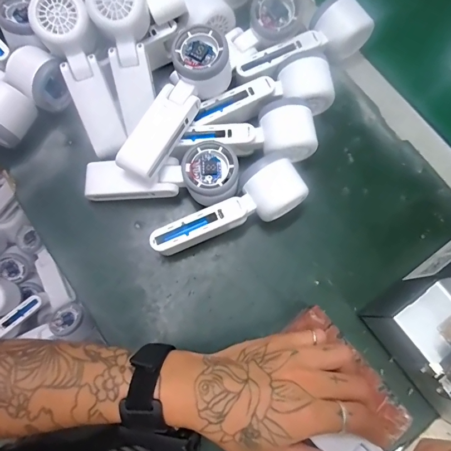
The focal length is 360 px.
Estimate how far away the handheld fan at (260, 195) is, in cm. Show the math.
Edge pixels: (165, 255), (295, 168)
Physical size ≈ 16.3 cm
Size in the image = sqrt((295 - 165)^2 + (255 - 168)^2) = 156 px
Depth = focal length * physical size / size in the image = 360 * 16.3 / 156 = 37.6 cm
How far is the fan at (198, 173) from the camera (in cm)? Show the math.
Edge pixels: (86, 172), (238, 172)
Physical size ≈ 16.3 cm
Size in the image = 238 - 86 = 152 px
Depth = focal length * physical size / size in the image = 360 * 16.3 / 152 = 38.6 cm
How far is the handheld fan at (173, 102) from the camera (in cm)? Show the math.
Edge pixels: (217, 31), (143, 180)
Physical size ≈ 16.9 cm
Size in the image = sqrt((217 - 143)^2 + (180 - 31)^2) = 166 px
Depth = focal length * physical size / size in the image = 360 * 16.9 / 166 = 36.7 cm
